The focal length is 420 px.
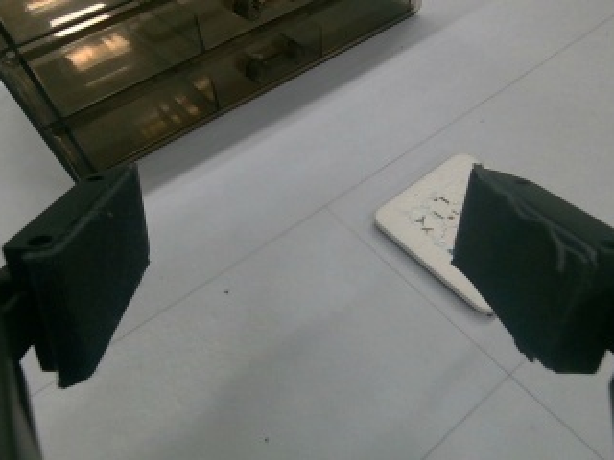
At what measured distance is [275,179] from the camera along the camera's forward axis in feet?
0.64

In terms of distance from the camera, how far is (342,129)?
0.21 meters

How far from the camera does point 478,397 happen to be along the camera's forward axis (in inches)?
5.32

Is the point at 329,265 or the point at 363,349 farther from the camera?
the point at 329,265

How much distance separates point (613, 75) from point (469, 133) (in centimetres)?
8.9

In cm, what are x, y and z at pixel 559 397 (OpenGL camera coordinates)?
(7.8, -5.2, -13.5)

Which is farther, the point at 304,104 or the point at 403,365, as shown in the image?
the point at 304,104

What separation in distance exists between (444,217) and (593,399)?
0.254 ft

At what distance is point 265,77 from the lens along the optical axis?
0.23 metres

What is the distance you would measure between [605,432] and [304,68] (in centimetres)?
20.9

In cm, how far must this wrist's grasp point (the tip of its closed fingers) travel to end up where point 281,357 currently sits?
6.1

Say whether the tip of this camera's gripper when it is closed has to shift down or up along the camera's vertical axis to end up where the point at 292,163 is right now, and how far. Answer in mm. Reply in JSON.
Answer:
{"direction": "up", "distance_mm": 27}

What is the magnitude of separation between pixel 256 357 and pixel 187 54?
13.9cm

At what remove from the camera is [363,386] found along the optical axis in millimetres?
137

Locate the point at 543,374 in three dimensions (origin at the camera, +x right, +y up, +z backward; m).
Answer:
(0.076, -0.047, -0.139)

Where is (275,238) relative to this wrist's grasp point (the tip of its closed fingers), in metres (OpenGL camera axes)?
(-0.010, -0.008, -0.066)

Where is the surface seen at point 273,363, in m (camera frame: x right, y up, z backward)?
(-0.012, -0.046, -0.142)

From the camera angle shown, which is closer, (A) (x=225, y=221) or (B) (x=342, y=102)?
(A) (x=225, y=221)

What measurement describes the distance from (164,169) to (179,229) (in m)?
0.04

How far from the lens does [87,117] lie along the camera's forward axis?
17.6 cm

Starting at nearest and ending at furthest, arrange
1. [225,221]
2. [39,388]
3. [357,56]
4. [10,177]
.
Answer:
[39,388] → [225,221] → [10,177] → [357,56]

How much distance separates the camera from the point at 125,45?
0.17m

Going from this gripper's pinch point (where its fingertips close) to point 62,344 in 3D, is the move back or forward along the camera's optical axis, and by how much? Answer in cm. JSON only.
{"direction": "back", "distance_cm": 3.7}

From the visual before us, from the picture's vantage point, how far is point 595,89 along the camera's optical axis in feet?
0.73

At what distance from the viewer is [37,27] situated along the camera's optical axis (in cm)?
14.5

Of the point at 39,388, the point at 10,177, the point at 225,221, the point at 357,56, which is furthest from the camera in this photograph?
the point at 357,56
